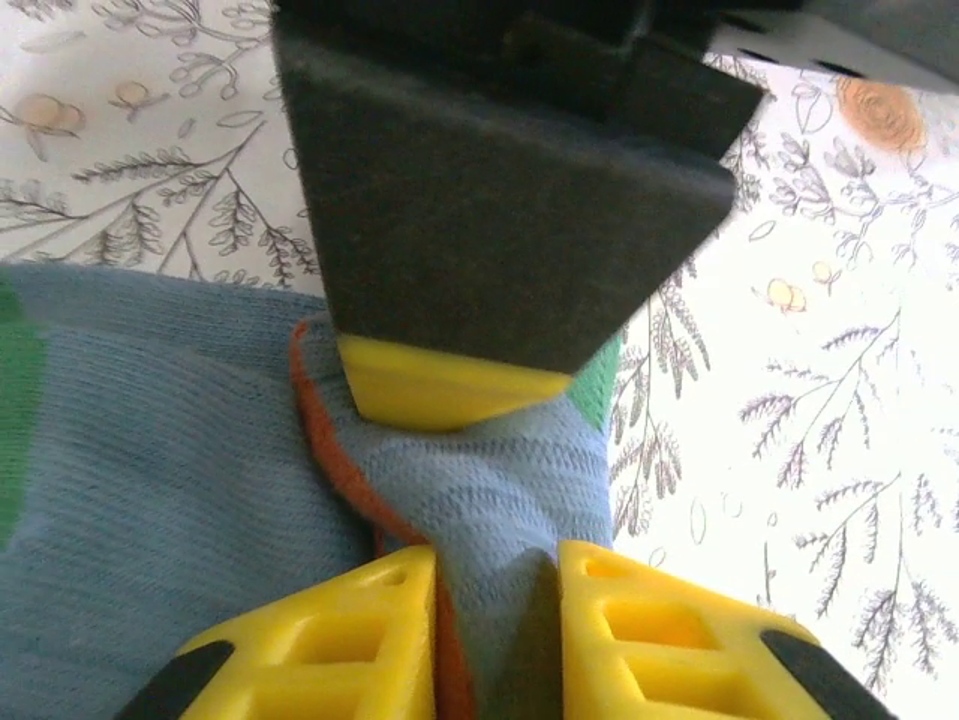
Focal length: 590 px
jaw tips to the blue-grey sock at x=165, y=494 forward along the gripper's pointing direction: 19mm
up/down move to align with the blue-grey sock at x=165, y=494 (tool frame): Up by 1mm
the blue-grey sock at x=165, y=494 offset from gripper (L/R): Left by 63mm
